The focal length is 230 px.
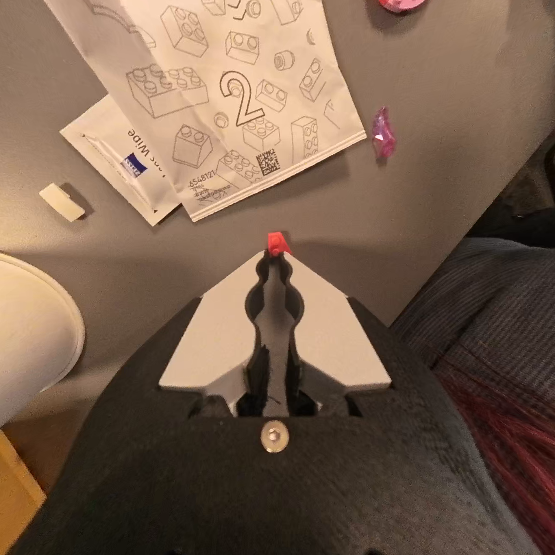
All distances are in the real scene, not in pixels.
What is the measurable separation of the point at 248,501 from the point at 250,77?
0.16 m

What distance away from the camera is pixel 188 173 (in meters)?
0.12

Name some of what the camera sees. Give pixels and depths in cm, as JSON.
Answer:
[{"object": "grey table", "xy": [330, 210], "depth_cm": 15.7}, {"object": "small red studded brick", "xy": [277, 244], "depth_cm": 14.7}, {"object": "printed paper bag", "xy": [240, 90], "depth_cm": 11.8}]

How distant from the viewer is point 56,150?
0.364 ft

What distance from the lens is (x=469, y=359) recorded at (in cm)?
16.7

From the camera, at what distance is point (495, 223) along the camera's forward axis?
0.28 metres

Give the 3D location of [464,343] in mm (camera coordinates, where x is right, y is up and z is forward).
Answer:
(140, -50, 175)

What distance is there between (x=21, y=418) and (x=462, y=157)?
341 mm

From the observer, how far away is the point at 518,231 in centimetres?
28.2

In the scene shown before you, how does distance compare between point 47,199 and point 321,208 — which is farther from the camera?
point 321,208

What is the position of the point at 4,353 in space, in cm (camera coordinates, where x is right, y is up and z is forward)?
(-11.0, -3.1, 9.4)

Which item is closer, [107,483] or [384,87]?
[107,483]

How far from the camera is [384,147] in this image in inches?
5.84

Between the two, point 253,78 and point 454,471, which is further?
point 253,78

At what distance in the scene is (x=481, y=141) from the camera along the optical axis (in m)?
0.17

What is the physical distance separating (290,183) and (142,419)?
134 millimetres

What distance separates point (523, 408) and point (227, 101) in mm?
237

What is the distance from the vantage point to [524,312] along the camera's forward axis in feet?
0.53
